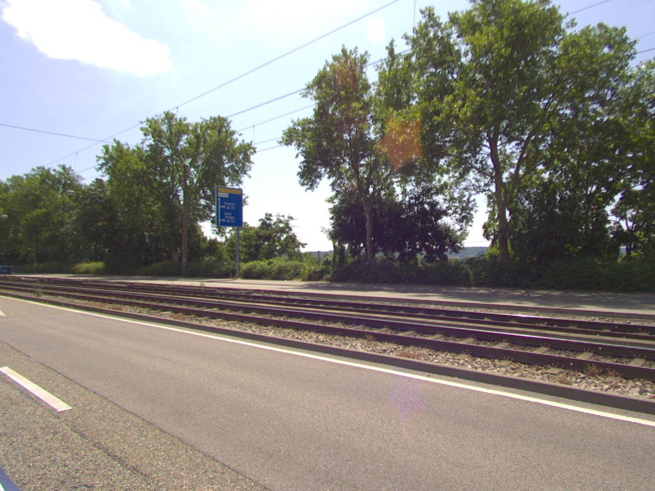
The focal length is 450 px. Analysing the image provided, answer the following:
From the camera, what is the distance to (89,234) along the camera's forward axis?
5619 centimetres

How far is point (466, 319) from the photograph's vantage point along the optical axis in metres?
10.1

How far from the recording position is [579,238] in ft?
73.9

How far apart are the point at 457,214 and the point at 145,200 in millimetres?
36037

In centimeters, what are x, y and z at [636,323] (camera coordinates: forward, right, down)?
(970, 687, 169)

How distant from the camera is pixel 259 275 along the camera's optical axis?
37.9 meters

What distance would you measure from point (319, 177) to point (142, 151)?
30278 millimetres

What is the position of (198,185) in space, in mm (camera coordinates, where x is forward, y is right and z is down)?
(50038, -13907, -6333)

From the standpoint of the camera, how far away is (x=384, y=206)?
1373 inches

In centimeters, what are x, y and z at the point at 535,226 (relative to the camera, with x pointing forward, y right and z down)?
(2322, 1095, -95)

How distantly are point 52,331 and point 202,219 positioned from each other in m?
42.7

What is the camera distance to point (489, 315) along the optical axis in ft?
37.2

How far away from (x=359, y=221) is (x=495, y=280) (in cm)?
1283

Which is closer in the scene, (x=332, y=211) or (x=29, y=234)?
(x=332, y=211)

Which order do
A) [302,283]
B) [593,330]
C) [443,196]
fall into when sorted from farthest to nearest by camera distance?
[302,283], [443,196], [593,330]

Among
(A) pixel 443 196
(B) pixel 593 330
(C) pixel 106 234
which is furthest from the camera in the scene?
(C) pixel 106 234

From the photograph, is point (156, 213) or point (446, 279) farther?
point (156, 213)

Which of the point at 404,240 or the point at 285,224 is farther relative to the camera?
the point at 285,224

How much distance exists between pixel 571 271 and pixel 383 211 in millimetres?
12973

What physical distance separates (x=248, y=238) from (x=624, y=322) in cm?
4229

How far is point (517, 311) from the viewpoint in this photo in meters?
11.8

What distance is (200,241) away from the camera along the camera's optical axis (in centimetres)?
5626

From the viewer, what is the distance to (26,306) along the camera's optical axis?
1653 centimetres
